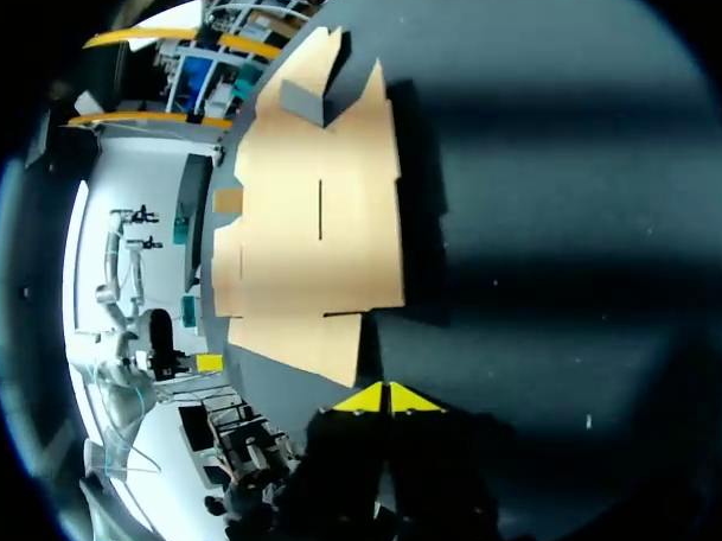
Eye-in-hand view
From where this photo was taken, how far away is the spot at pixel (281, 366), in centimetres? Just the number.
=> 20.8
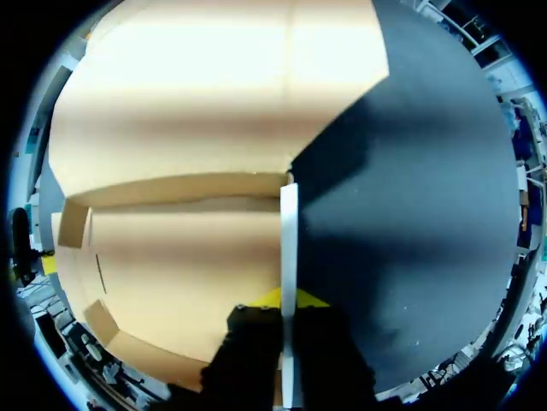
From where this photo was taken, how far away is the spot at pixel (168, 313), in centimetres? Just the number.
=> 10.7
